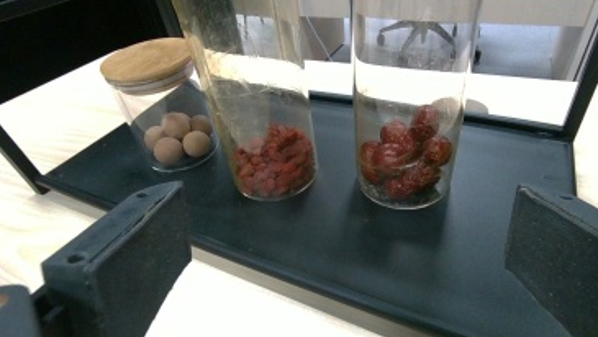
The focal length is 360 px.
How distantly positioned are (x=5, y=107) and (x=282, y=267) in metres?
0.473

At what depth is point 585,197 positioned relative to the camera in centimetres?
23.0

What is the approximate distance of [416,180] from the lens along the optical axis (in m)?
0.216

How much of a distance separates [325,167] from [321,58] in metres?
1.792

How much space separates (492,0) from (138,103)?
4.883 feet

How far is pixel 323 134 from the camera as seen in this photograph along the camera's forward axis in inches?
12.21

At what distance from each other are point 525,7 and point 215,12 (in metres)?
1.513

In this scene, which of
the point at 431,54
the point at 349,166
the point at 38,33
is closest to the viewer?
the point at 431,54

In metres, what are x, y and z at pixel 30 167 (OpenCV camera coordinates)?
(-0.220, -0.001, 0.299)

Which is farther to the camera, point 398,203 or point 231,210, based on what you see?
point 231,210

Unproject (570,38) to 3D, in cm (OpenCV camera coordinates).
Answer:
(112.0, -53.7, 141.3)

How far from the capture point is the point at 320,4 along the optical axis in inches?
63.59

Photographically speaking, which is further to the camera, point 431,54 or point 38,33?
point 38,33

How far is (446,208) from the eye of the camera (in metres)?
0.227

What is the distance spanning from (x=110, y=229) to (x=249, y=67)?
0.141 meters

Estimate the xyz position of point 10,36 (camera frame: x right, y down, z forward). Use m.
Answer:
(-0.773, -0.355, 0.989)

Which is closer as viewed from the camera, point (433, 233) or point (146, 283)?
point (146, 283)

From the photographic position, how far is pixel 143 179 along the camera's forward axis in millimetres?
297

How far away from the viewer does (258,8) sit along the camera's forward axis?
179 millimetres

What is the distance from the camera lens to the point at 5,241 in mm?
272

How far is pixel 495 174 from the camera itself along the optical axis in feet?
0.802

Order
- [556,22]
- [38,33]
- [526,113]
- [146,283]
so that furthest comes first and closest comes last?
[556,22]
[38,33]
[526,113]
[146,283]

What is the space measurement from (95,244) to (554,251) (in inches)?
3.72
